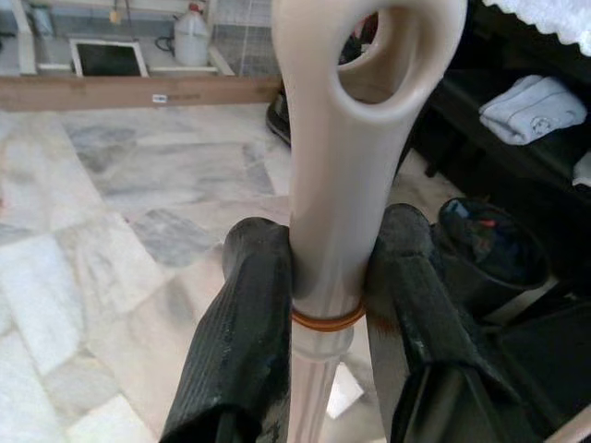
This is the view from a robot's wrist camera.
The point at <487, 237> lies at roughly thirty-six inches from the camera.
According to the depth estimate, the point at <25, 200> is forty inches from the camera.
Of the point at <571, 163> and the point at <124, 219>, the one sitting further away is the point at <124, 219>.
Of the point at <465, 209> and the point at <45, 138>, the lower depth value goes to the point at <465, 209>.
